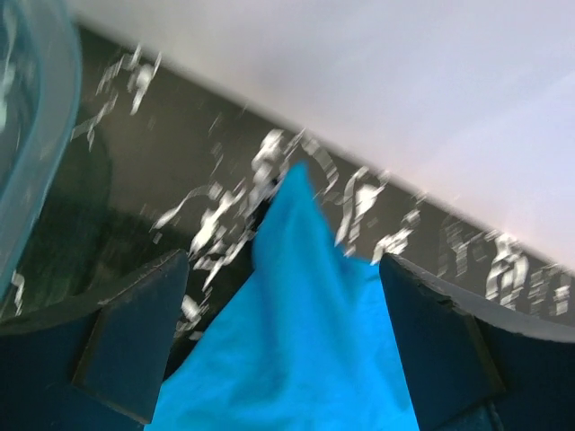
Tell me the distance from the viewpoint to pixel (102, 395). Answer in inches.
3.3 inches
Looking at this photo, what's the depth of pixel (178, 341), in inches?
7.9 inches
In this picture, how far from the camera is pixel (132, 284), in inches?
4.0 inches
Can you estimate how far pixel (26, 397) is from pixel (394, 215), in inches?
9.7 inches
